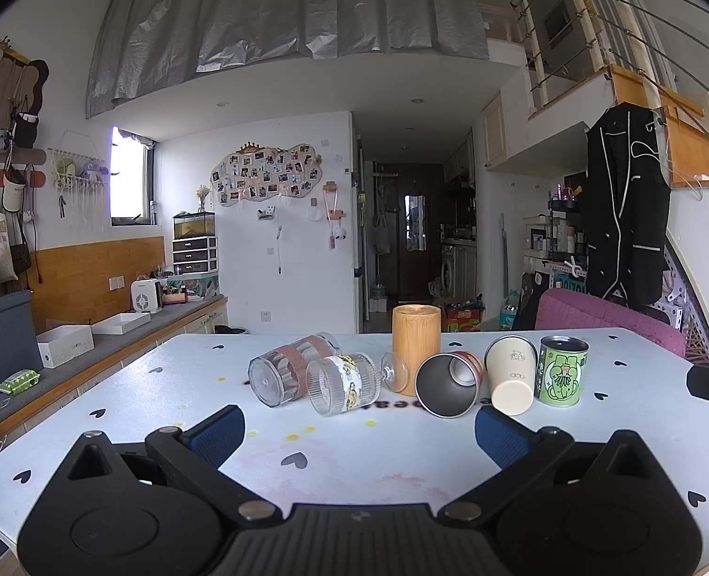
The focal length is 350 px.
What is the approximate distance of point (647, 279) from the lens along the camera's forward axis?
0.75m

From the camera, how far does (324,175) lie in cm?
252.7

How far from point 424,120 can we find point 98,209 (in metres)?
2.54

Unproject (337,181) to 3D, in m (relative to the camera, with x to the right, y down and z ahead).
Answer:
(-0.127, -0.798, 2.526)

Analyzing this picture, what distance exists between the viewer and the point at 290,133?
249.8 centimetres

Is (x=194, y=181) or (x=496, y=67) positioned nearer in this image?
(x=496, y=67)

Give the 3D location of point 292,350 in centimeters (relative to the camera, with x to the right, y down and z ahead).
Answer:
(-8.3, 8.3, 45.6)

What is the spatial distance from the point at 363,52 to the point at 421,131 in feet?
5.25

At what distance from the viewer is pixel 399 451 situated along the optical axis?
1.110 feet

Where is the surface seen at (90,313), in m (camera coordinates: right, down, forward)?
(-1.678, 0.108, 1.757)

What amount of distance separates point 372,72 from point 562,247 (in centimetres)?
142.0

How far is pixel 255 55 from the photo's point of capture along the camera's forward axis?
1.49m

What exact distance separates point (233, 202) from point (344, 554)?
2.82 metres

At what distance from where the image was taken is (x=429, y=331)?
0.45 m

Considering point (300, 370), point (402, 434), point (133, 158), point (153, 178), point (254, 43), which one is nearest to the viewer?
point (402, 434)

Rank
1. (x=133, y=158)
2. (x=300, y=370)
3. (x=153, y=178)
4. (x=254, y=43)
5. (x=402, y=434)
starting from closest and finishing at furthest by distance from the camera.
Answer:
1. (x=402, y=434)
2. (x=300, y=370)
3. (x=254, y=43)
4. (x=133, y=158)
5. (x=153, y=178)

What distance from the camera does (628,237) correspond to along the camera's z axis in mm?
829

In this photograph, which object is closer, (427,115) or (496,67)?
(496,67)

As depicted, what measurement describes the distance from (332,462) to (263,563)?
30.9cm

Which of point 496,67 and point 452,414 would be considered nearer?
point 452,414

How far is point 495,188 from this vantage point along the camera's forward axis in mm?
2373

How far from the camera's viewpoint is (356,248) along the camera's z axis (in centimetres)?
266.7

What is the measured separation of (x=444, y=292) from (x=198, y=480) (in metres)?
4.19
